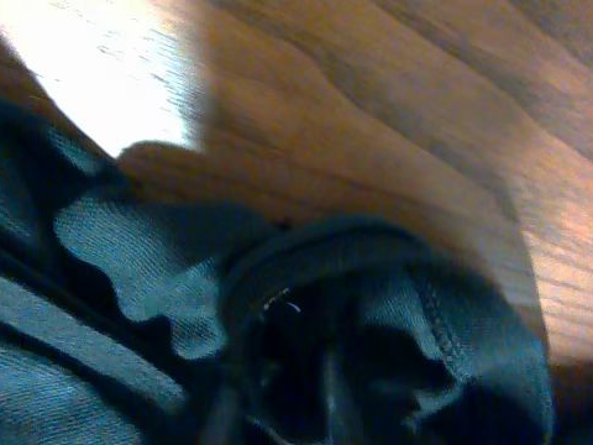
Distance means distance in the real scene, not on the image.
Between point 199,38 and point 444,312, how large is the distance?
0.08 metres

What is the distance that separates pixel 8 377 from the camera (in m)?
0.09

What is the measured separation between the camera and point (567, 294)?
0.366ft

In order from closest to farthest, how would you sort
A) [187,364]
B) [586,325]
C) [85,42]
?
1. [85,42]
2. [187,364]
3. [586,325]

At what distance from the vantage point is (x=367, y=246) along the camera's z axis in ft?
0.29

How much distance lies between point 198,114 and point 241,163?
1.3cm

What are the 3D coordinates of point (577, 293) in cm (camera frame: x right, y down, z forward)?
(7.7, 1.9, 11.2)

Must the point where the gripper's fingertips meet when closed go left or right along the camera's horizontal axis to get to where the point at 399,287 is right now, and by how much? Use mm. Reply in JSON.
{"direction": "right", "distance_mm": 27}

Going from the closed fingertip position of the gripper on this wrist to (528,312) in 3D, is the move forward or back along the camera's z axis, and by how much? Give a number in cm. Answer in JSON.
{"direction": "forward", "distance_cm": 1.9}

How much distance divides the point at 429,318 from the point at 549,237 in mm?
38

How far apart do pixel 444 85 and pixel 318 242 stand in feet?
0.13

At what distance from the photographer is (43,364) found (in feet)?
0.28

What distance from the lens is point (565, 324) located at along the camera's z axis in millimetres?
117

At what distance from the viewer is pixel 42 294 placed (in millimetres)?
80

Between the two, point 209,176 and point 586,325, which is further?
point 586,325

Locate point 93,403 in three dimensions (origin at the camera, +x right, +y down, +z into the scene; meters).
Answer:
(-0.048, 0.043, 0.093)

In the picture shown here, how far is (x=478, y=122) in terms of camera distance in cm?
8.4

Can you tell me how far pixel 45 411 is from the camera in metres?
0.09

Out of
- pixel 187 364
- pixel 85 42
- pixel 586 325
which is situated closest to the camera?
pixel 85 42

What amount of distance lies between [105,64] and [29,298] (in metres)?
0.05

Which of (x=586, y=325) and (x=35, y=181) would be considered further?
(x=586, y=325)

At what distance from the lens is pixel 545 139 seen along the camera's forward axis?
8.8cm

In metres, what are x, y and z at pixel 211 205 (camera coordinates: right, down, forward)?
(-0.018, -0.004, 0.086)

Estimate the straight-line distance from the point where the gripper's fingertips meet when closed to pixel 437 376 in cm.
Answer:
3.9

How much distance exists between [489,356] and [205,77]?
9.1 centimetres

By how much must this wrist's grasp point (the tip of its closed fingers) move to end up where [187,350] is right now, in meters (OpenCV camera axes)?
(-0.022, -0.004, 0.000)

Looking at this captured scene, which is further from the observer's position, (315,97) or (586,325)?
(586,325)
